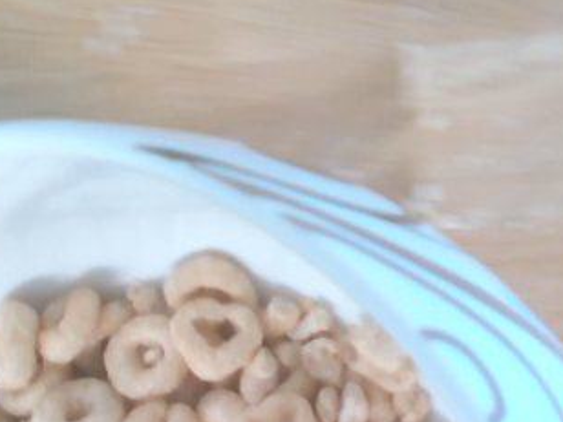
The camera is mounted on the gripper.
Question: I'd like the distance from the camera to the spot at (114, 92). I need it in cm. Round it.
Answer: It's about 31 centimetres away.

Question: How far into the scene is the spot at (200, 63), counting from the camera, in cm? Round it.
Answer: It's 30 centimetres away.

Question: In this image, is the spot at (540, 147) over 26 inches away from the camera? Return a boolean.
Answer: False

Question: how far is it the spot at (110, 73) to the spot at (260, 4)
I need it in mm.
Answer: Roughly 45 millimetres in a straight line.

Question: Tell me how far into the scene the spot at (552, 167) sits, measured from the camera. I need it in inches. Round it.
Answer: About 12 inches.

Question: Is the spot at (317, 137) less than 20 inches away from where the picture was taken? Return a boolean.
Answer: True

